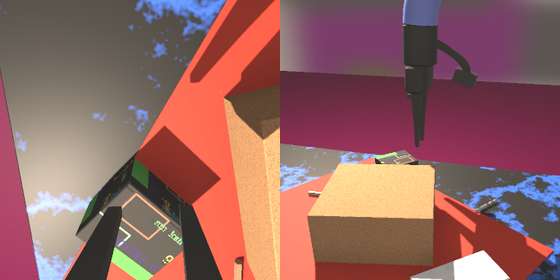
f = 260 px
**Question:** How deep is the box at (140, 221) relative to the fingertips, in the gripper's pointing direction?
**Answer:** 48 millimetres

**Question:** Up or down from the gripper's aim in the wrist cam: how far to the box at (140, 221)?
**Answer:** Down by 42 millimetres

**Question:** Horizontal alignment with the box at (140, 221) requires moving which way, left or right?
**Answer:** Left

